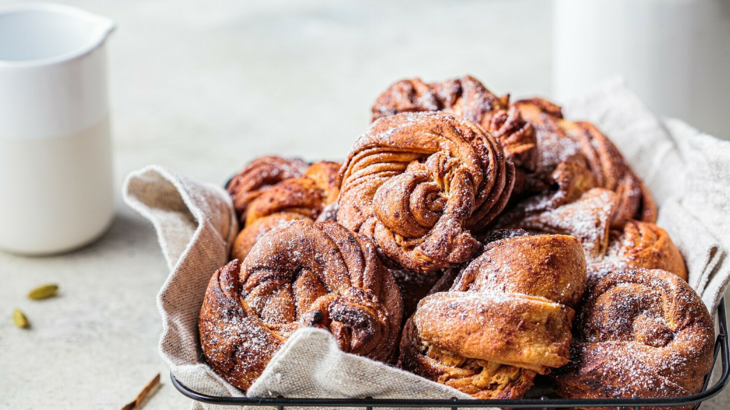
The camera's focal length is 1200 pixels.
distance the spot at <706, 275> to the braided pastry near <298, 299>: 21 cm
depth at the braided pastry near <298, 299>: 55 cm
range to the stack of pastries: 54 cm
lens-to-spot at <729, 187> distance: 63 cm
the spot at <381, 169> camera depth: 58 cm
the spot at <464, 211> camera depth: 55 cm
